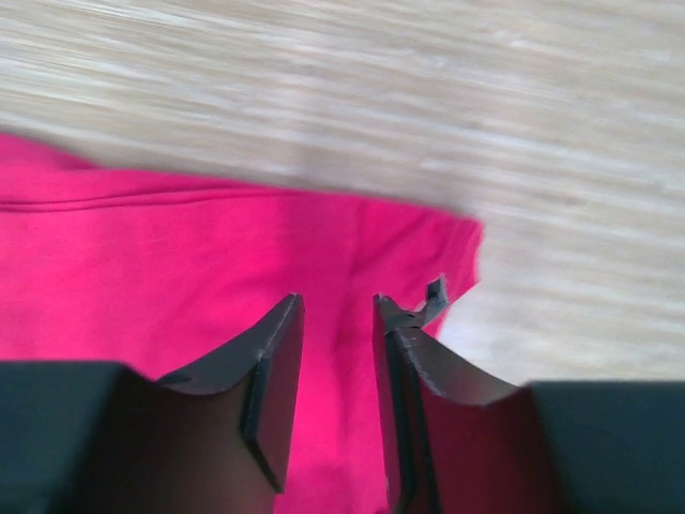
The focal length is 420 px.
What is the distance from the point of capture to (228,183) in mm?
202

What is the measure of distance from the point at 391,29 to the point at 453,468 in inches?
8.16

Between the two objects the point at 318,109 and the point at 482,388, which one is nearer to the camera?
the point at 482,388

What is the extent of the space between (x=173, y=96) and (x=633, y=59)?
232 millimetres

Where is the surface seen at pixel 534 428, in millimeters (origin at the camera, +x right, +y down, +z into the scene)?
(15, 13, 32)

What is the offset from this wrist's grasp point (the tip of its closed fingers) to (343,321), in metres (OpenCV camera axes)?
(0.002, 0.015, 0.060)

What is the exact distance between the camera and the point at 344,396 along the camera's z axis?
21.1 cm

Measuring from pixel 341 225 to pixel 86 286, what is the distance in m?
0.127

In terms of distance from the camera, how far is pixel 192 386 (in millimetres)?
68

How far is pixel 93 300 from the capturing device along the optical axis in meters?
0.202

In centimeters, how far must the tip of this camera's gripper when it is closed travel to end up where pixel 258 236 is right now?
7.2

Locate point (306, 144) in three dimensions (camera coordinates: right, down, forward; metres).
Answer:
(-0.019, -0.056, 0.209)

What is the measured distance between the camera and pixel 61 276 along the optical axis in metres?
0.200

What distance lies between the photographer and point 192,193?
0.657 feet

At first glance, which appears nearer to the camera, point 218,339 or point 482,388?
point 482,388

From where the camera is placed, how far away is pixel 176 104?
0.206 metres

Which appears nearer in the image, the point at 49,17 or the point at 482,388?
the point at 482,388

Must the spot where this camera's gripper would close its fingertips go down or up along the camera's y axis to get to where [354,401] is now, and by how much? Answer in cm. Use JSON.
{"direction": "down", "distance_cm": 5.5}

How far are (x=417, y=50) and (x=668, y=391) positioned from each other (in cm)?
20.8

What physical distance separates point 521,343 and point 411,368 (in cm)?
16.0

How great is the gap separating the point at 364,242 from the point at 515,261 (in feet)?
0.264

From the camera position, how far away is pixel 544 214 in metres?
0.216

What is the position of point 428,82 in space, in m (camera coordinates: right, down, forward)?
(0.042, -0.087, 0.209)

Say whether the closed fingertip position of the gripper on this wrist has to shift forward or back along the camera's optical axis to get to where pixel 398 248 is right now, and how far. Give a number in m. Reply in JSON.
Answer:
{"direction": "forward", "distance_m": 0.057}

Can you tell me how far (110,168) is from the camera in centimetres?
20.6
